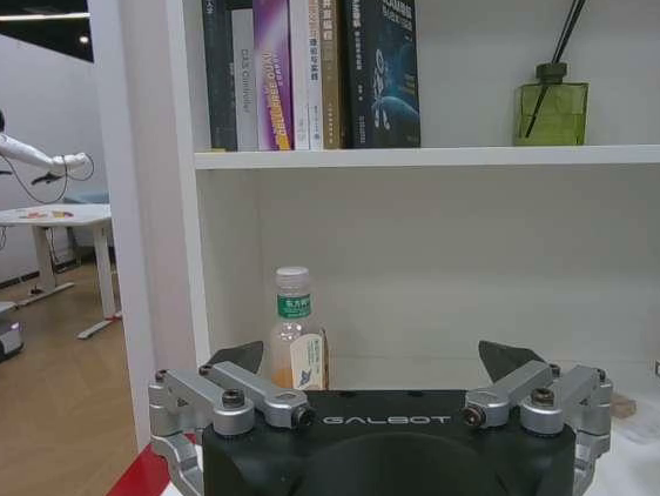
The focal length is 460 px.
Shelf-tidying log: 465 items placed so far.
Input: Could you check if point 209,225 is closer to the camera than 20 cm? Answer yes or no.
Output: no
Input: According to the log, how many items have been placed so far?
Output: The log says 465 items have been placed so far.
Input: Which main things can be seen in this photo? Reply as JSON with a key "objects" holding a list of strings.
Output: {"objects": ["books", "white shelf", "green glass container with dark sticks", "drink bottle", "black and silver gripper", "white table", "white robot arm"]}
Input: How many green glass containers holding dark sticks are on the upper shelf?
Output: There is one green glass container holding dark sticks.
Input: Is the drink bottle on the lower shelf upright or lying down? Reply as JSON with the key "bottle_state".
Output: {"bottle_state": "upright"}
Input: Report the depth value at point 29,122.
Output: 433.9 cm
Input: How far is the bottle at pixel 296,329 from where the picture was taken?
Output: 56.0 cm
